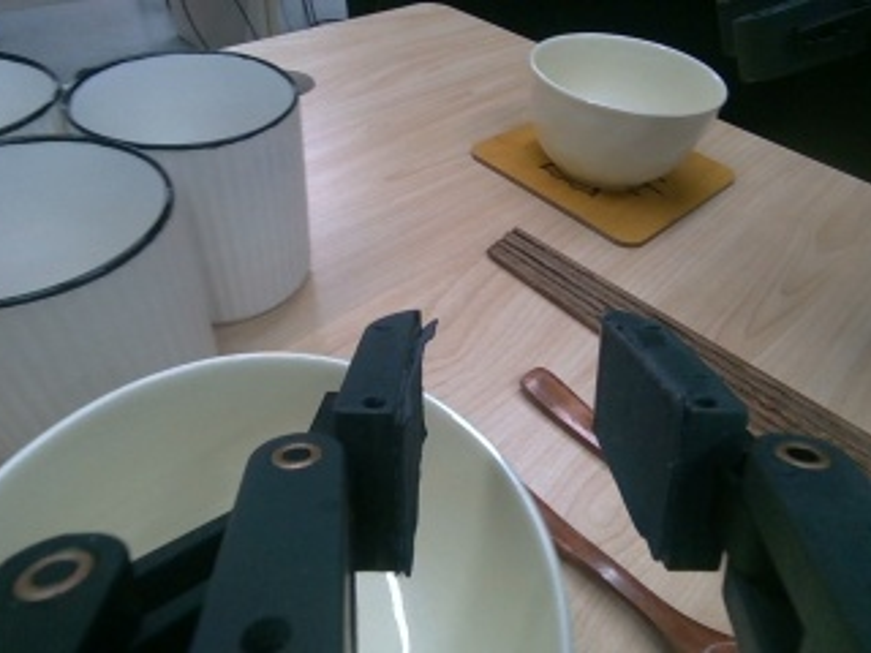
Assuming x increases rightward, does the mug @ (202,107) have a larger x-coordinate than the image's centre pixel?
No
If the camera were level and pointing due south, would the mug be toward the east or west?
East
